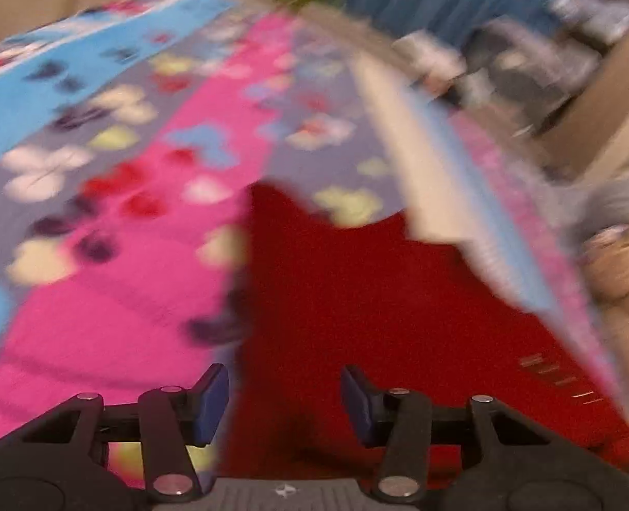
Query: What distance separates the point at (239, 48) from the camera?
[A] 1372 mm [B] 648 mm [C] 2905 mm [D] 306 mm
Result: B
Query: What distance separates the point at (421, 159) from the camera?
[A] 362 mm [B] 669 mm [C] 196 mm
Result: B
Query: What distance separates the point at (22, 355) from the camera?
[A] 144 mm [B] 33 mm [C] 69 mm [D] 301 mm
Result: A
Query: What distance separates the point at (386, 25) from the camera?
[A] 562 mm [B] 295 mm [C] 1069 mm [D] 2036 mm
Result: D
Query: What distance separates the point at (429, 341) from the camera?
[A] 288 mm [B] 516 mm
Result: A
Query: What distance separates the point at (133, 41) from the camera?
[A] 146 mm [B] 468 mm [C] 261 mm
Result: B
